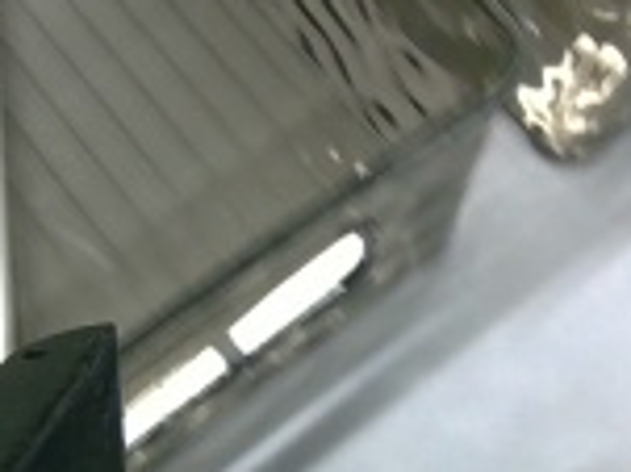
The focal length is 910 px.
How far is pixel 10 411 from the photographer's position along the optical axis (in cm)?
7.8

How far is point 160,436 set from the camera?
0.607 ft

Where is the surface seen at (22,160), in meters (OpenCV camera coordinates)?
(-0.072, -0.018, 0.229)

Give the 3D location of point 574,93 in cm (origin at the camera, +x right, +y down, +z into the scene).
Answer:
(5.8, -3.1, 20.4)

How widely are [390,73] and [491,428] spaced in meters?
0.08

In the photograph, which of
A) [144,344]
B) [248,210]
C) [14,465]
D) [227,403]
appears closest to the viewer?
[14,465]

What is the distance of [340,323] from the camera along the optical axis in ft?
0.69

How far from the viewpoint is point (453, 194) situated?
7.26 inches

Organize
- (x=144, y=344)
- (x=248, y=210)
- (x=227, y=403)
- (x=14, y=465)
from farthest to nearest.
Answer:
1. (x=248, y=210)
2. (x=227, y=403)
3. (x=144, y=344)
4. (x=14, y=465)

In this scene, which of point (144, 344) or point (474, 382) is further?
point (474, 382)

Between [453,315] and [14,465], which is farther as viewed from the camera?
[453,315]

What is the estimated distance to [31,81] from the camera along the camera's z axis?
0.778 feet

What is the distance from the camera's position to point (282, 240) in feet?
0.46

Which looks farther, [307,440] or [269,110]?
[269,110]

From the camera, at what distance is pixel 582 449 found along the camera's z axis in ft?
0.66

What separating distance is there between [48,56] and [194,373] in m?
0.11

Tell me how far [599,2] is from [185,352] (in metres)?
0.10

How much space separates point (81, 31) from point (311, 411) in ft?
0.38

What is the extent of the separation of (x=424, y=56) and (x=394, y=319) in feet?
0.21

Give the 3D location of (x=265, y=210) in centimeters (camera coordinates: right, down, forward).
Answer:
(-1.2, -0.6, 22.3)

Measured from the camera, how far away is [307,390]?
0.682 ft

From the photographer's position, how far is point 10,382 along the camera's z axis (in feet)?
0.27

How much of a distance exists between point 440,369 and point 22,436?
147mm
